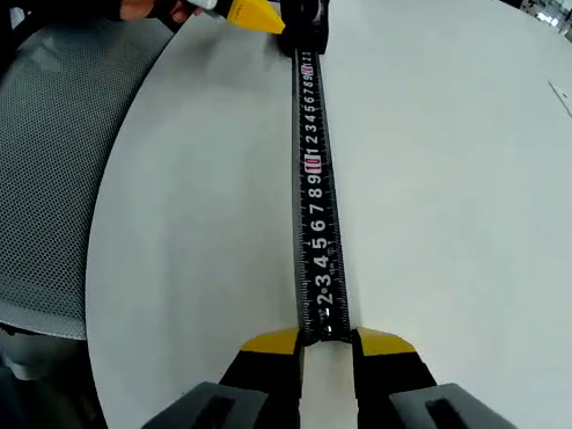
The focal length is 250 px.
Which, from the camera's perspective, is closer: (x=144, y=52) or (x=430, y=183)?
(x=430, y=183)

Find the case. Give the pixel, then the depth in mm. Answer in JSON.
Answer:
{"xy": [315, 2], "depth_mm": 160}

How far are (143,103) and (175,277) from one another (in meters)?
0.207

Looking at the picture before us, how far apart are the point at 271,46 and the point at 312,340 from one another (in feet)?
0.888

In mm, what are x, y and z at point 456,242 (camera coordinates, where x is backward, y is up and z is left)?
(-127, -18, -107)

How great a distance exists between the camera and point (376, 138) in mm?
162

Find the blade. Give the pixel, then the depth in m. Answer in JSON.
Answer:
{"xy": [315, 196], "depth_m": 0.134}

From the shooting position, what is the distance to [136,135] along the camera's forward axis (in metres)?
0.210

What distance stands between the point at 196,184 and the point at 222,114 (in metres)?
0.068

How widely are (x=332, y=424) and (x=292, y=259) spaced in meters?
0.107

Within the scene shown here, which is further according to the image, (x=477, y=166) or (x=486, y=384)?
(x=477, y=166)

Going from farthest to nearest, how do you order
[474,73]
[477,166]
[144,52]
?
[144,52] > [474,73] > [477,166]

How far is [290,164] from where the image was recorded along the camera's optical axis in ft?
0.542

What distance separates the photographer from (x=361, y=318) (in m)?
0.124

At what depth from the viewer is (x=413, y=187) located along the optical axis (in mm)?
145

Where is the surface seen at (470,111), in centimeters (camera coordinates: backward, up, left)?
(-15.9, 9.4, -16.1)

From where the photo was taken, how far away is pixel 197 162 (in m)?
0.180

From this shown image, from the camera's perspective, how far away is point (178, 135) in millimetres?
195

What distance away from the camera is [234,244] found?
0.152 meters
